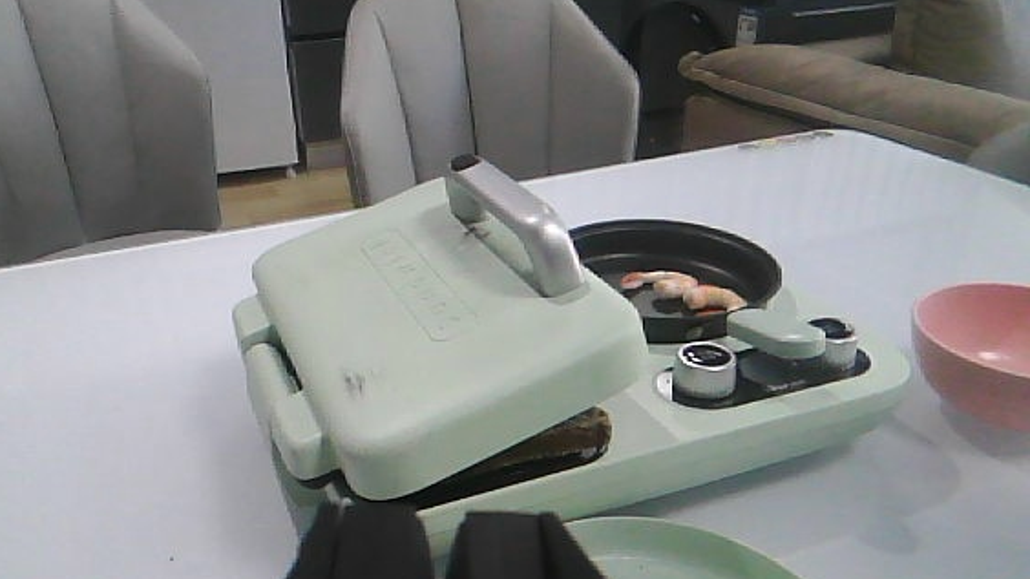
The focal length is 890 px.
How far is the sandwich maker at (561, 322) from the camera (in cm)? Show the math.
Actual size ≈ 17.4 cm
Edge pixels: (525, 188), (613, 507)
Size in pixels = sqrt((613 - 525)^2 + (507 - 188)^2) = 331 px
Distance = focal length * actual size / size in pixels = 890 * 17.4 / 331 = 46.8 cm
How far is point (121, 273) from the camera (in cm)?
82.4
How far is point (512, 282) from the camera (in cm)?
47.8
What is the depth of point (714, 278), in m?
0.641
